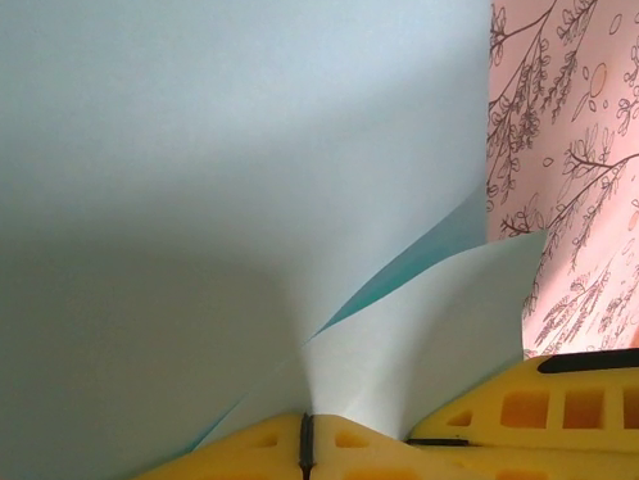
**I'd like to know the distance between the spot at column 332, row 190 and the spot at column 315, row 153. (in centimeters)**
About 0.8cm

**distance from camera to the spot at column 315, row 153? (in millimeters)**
About 75mm

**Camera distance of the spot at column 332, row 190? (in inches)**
About 3.2in

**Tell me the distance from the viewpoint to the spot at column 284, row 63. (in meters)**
About 0.067m

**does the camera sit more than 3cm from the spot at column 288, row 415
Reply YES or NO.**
YES

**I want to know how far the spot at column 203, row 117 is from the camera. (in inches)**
About 2.4in

